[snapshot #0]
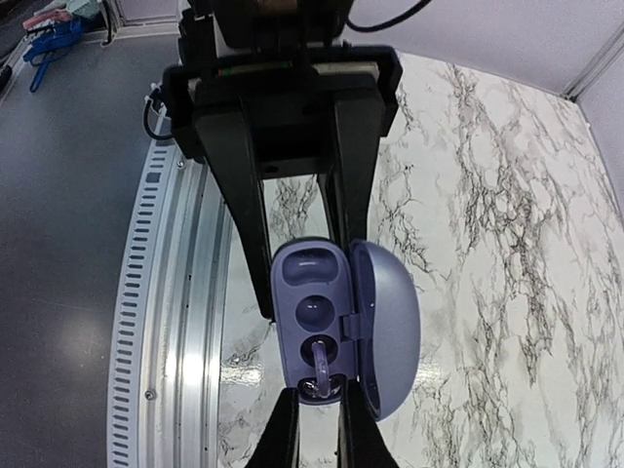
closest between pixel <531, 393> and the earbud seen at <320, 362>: the earbud seen at <320, 362>
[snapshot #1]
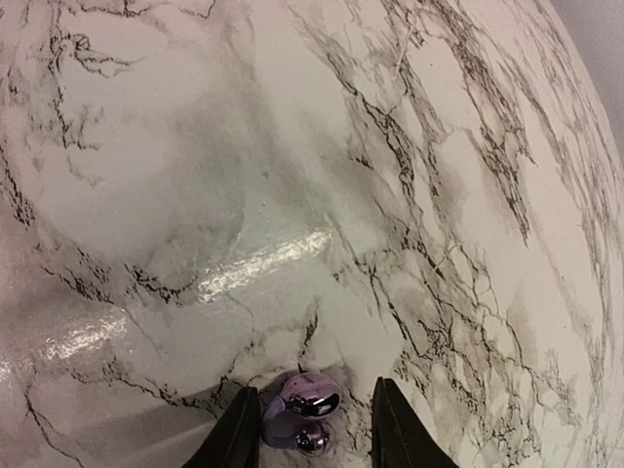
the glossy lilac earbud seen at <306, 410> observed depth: 8.8 cm
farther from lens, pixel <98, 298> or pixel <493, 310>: pixel <493, 310>
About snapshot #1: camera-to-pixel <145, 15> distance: 9.8 cm
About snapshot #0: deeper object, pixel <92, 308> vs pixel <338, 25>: pixel <92, 308>
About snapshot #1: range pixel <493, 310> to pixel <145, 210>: 15.5 cm
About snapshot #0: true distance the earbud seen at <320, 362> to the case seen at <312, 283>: 2.8 cm
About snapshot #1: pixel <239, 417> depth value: 7.4 cm
